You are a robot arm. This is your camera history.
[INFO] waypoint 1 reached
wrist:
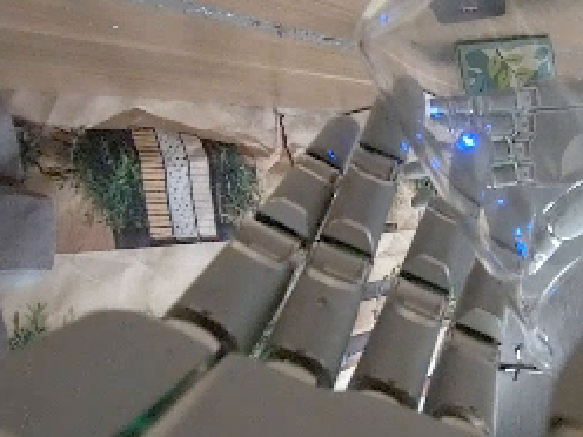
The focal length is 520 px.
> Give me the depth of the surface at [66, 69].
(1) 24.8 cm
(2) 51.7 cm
(2) 51.7 cm
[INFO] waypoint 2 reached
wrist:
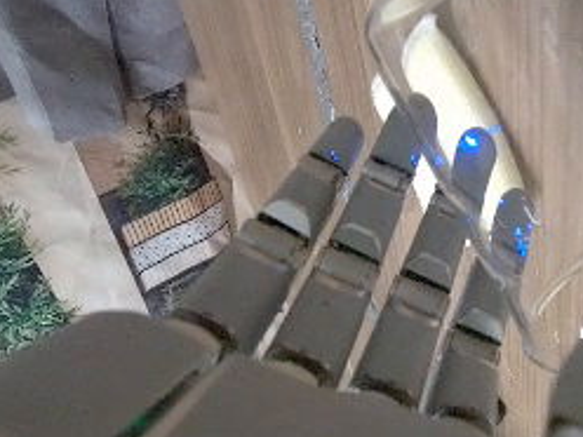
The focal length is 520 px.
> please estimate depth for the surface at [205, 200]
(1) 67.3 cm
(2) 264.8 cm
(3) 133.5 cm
(1) 67.3 cm
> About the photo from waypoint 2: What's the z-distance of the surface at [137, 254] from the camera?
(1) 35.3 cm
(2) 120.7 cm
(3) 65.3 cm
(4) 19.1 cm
(3) 65.3 cm
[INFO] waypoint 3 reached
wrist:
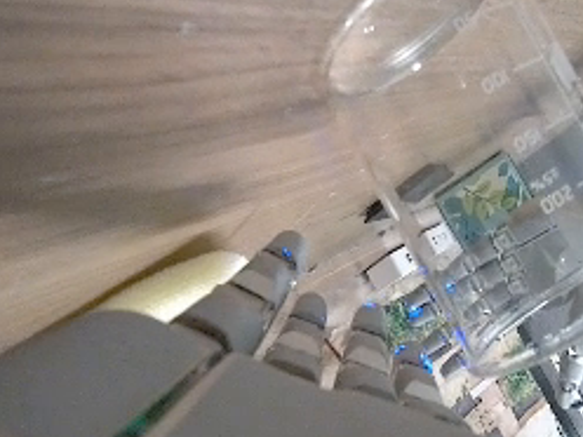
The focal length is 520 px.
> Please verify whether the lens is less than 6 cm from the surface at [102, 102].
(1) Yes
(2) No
(2) No
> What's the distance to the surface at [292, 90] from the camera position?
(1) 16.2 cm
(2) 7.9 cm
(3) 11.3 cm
(1) 16.2 cm
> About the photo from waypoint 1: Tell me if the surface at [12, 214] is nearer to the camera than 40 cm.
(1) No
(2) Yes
(1) No
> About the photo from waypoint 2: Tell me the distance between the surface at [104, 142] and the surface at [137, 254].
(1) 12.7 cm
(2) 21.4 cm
(1) 12.7 cm
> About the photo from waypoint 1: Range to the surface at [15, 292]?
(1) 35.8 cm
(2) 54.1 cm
(2) 54.1 cm
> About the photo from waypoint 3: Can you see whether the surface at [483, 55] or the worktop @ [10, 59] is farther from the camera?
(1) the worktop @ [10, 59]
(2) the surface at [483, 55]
(2) the surface at [483, 55]
